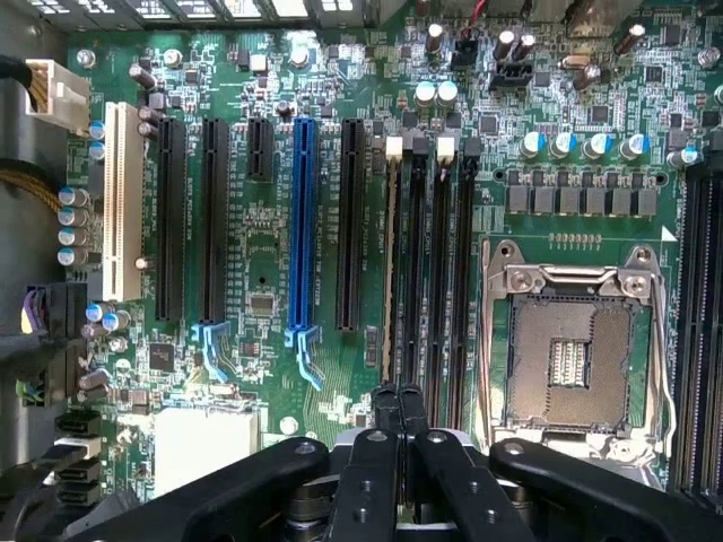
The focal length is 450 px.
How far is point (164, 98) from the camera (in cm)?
20.0
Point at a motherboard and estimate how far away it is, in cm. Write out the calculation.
Location: (433, 200)
Edges: (59, 257), (681, 240)
Size in the image = √((681 − 59)² + (257 − 240)²) = 622 px
Physical size ≈ 27.1 cm
Depth = focal length × physical size ÷ size in the image = 450 × 27.1 ÷ 622 = 19.6 cm
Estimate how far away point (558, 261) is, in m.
0.19
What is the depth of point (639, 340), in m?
0.19
